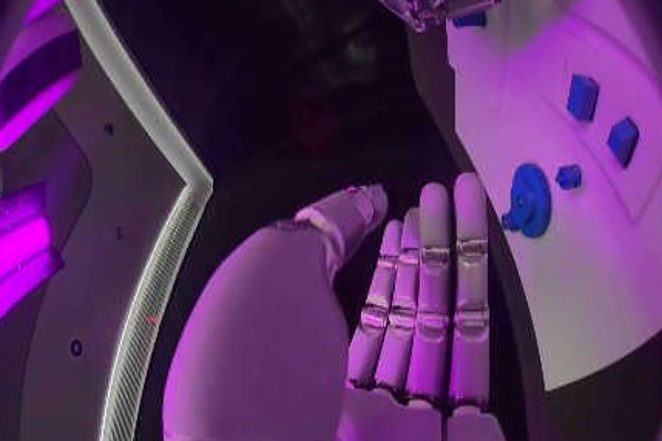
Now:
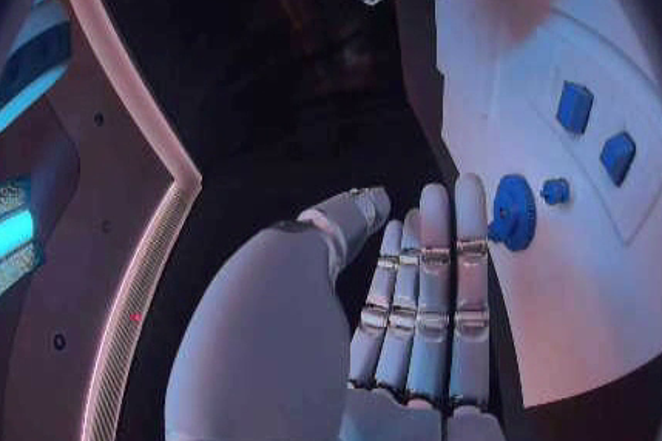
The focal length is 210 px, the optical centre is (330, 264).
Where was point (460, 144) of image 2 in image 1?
[473, 136]
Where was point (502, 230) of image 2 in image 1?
[519, 218]
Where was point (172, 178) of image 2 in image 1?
[183, 182]
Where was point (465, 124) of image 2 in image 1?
[478, 117]
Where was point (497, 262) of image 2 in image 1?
[515, 250]
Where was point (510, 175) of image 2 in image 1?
[525, 163]
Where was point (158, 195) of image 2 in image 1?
[170, 199]
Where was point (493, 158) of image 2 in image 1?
[506, 149]
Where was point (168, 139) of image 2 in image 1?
[178, 144]
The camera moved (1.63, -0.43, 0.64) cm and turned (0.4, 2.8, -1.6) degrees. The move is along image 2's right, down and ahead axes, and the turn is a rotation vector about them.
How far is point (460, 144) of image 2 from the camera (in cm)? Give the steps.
Match in image 1: (473, 136)
Lens distortion: too large to triangulate
Depth by eye ≈ 26.8 cm
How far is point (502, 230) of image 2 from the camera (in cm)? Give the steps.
Match in image 1: (519, 218)
Lens distortion: too large to triangulate
Depth by eye ≈ 16.9 cm
